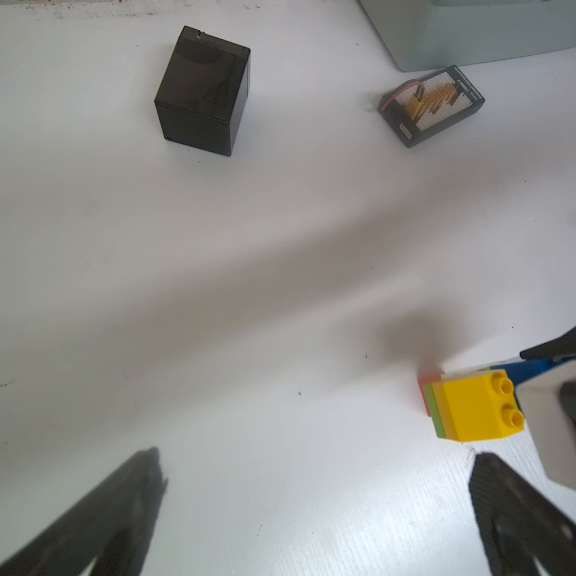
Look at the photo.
Q1. Is the target, the yellow brick seen at <476, 401>, left or right of where the fingers are?
A1. My answer: right.

Q2. Compute the depth of the yellow brick seen at <476, 401> in camera coordinates. Measure in mm.
A2. Its depth is about 193 mm.

